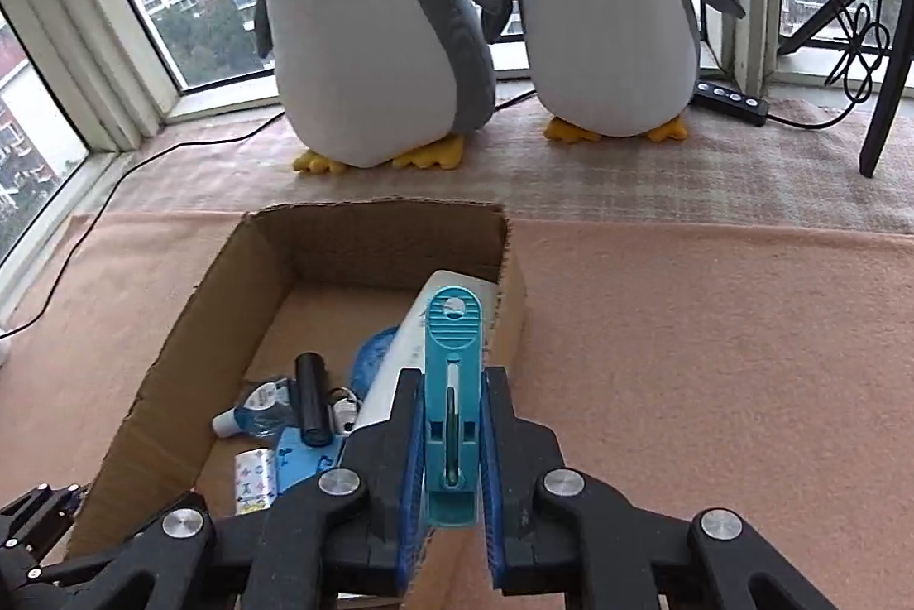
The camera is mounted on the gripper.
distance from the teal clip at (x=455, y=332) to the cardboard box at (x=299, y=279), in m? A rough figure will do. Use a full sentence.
The straight-line distance between the teal clip at (x=455, y=332) and the cardboard box at (x=299, y=279) is 0.24 m.
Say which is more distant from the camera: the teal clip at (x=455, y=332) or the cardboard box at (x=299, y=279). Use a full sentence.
Of the teal clip at (x=455, y=332) and the cardboard box at (x=299, y=279), the one with the larger depth is the cardboard box.
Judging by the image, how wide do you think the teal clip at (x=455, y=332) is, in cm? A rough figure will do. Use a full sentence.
The span of the teal clip at (x=455, y=332) from edge to edge is 1 cm.
